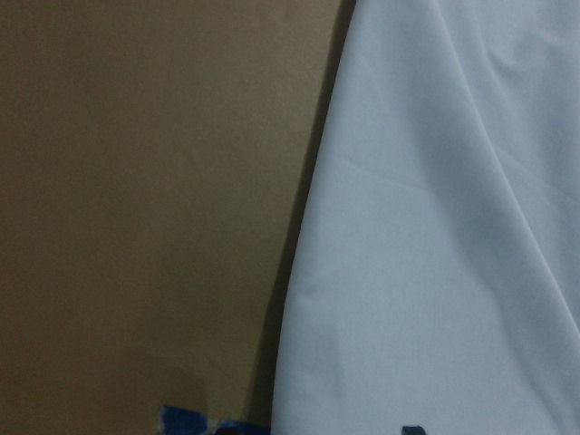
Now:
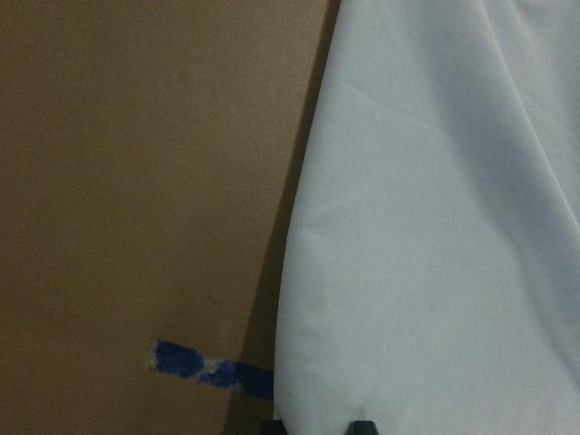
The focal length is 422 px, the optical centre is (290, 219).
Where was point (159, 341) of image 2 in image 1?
[166, 407]
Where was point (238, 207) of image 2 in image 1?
[240, 277]
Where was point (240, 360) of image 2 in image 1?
[240, 419]
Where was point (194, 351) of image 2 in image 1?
[198, 414]
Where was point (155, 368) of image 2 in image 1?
[162, 432]
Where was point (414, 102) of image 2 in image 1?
[401, 168]
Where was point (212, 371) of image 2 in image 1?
[214, 431]
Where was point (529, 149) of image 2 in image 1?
[508, 207]
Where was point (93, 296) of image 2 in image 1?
[107, 370]
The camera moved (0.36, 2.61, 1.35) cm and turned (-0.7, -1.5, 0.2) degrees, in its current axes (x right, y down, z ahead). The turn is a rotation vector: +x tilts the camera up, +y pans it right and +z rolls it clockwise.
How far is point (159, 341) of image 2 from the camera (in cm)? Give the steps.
Same point in image 1: (166, 407)
Lens distortion: small
Without the rotation = (166, 407) rotated by (0.7, 1.5, -0.2) degrees = (179, 400)
Disparity in y = 400 - 341 = 59 px
Pixels from centre = 400 - 219 = 181 px
Depth = (focal length × move down - pixels from centre × move ahead) / disparity = (422 × 2.61 - 181 × 1.35) / 59 = (1101.42 - 244.35) / 59 = 857.07 / 59 = 14.5 cm
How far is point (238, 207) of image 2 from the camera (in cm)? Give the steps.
Same point in image 1: (240, 277)
Lens distortion: small
Without the rotation = (240, 277) rotated by (0.7, 1.5, -0.2) degrees = (251, 272)
Disparity in y = 272 - 207 = 65 px
Pixels from centre = 272 - 219 = 53 px
Depth = (focal length × move down - pixels from centre × move ahead) / disparity = (422 × 2.61 - 53 × 1.35) / 65 = (1101.42 - 71.55) / 65 = 1029.87 / 65 = 15.8 cm
